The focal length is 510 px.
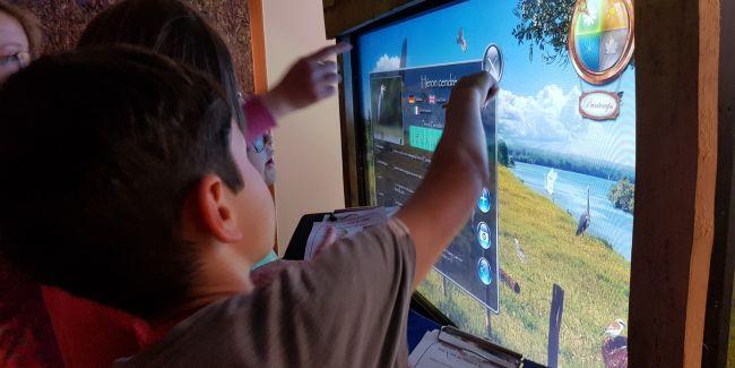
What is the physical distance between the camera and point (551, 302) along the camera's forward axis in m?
0.73

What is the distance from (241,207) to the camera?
1.69 ft

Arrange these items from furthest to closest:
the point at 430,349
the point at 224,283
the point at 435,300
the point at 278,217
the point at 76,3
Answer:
the point at 278,217 > the point at 76,3 > the point at 435,300 > the point at 430,349 > the point at 224,283

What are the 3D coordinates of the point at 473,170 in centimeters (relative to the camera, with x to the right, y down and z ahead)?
(12, -2, 58)

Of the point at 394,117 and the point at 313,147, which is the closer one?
the point at 394,117

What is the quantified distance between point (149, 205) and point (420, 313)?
0.86 m

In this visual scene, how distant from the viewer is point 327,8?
1375 mm

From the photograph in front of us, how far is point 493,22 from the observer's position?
792 millimetres

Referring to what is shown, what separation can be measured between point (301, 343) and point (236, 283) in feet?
0.36

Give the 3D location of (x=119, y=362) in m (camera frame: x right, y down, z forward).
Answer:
(-0.23, 0.17, 0.47)

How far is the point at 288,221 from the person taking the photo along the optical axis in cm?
273

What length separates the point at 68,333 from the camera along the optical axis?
698 mm

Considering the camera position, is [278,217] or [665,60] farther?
[278,217]

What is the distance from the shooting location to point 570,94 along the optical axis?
65 centimetres

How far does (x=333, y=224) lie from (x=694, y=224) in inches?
33.6

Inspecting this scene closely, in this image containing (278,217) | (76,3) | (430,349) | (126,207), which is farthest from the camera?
(278,217)

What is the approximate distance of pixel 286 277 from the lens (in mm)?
471

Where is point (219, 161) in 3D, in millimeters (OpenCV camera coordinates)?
(-140, -22, 482)

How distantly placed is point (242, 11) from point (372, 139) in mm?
1329

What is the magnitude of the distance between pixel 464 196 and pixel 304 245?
743mm

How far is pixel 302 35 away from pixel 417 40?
174cm

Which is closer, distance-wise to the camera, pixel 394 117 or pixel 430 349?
pixel 430 349

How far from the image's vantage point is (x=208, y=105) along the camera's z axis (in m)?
0.47
